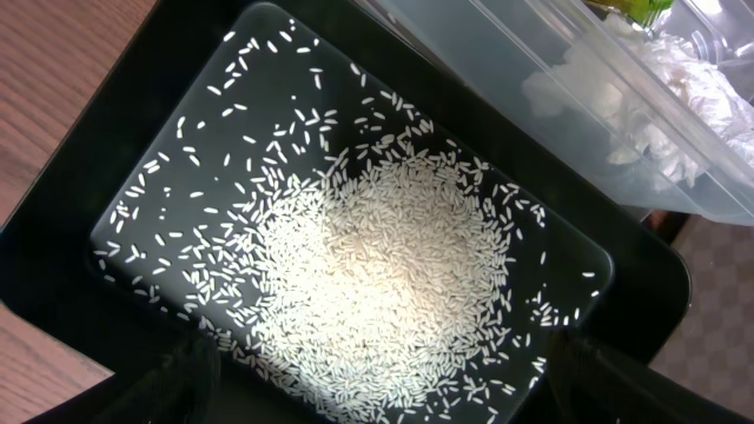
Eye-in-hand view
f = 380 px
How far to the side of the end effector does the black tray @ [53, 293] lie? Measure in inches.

5.8 in left

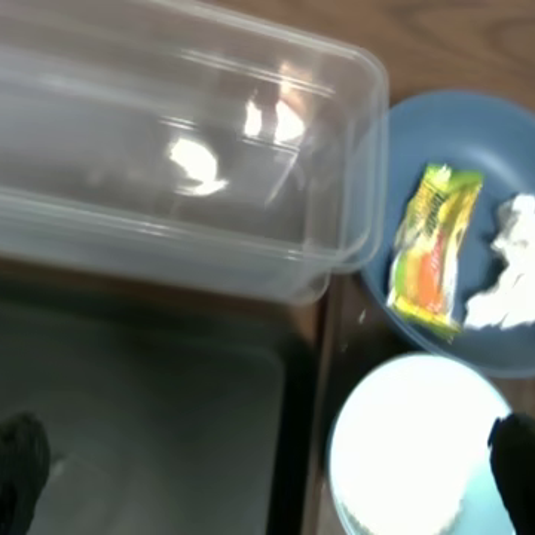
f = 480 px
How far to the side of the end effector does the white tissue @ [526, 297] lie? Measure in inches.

7.2 in right

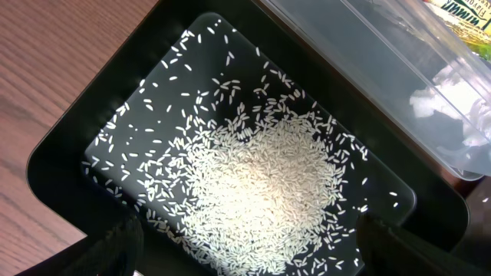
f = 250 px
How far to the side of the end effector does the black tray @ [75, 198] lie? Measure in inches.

5.2 in left

